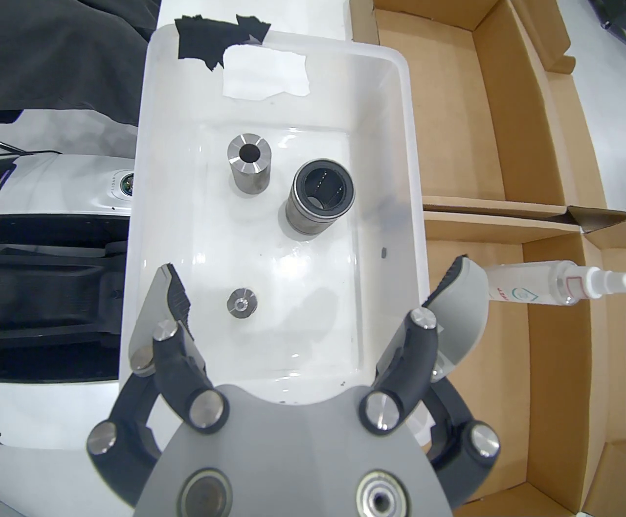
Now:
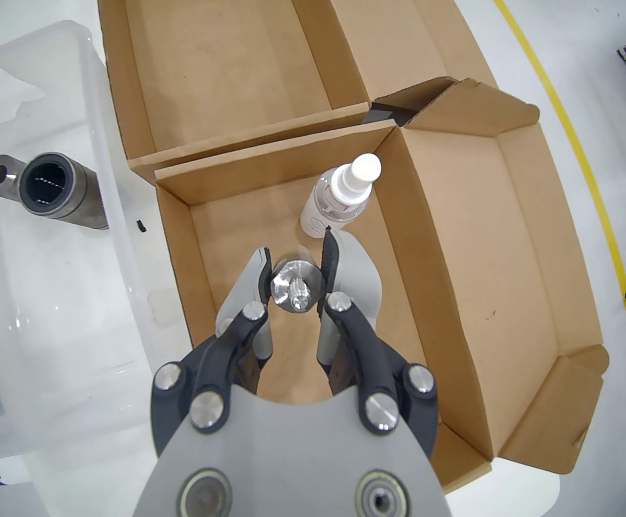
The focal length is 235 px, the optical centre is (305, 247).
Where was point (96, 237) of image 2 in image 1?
[293, 240]
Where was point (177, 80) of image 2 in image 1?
hidden
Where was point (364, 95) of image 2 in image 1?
[561, 200]
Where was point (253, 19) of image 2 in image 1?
[455, 93]
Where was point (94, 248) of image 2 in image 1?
[289, 250]
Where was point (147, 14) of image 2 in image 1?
hidden
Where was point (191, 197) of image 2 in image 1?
hidden
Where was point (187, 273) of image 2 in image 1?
hidden
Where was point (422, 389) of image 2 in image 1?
on the gripper
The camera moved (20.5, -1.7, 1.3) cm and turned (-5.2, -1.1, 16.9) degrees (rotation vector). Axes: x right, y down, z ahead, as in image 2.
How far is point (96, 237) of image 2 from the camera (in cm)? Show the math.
Match in image 1: (293, 240)
Lens distortion: too large to triangulate
Estimated depth ≈ 23.6 cm
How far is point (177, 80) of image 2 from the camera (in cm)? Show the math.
Match in image 1: hidden, so can't triangulate
Estimated depth ≈ 25.5 cm
